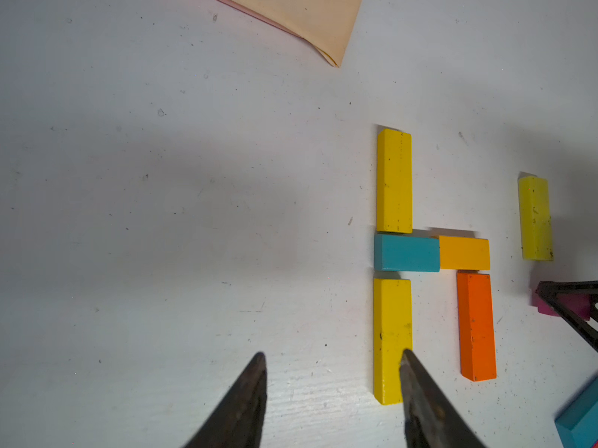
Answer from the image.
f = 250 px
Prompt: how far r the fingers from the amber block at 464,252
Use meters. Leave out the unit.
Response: 0.197

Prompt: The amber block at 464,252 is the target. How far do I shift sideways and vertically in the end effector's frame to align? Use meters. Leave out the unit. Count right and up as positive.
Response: [0.129, -0.048]

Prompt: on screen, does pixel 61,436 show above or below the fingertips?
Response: below

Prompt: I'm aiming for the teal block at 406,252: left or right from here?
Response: right

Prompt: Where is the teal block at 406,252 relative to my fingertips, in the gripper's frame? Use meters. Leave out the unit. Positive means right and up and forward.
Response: [0.066, -0.036, 0.123]

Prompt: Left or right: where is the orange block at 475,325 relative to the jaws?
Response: right

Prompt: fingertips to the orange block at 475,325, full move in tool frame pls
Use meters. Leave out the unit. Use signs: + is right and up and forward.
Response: [0.135, -0.101, 0.105]

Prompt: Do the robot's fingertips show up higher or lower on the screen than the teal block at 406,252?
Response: lower

